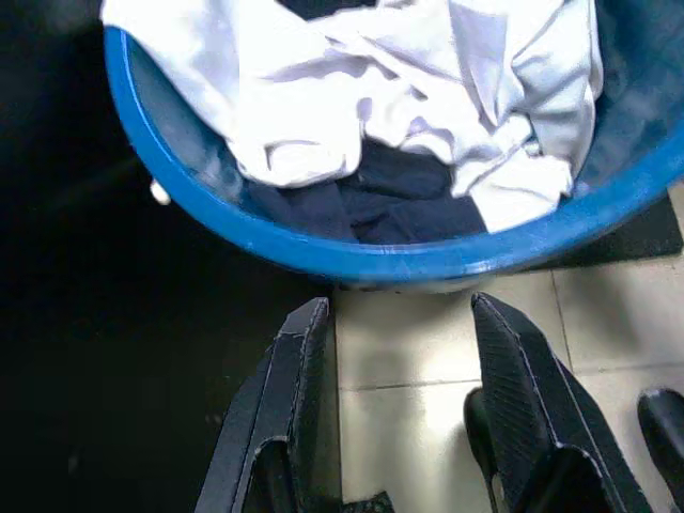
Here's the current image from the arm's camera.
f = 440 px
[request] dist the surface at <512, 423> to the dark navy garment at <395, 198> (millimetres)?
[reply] 215 mm
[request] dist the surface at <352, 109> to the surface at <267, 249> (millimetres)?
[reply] 140 mm
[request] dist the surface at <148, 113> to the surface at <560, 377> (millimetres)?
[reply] 216 mm
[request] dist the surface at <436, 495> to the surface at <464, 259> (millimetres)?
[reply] 585 mm
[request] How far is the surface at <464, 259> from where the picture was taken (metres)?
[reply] 0.171 m
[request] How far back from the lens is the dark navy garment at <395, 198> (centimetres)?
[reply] 28.7 cm
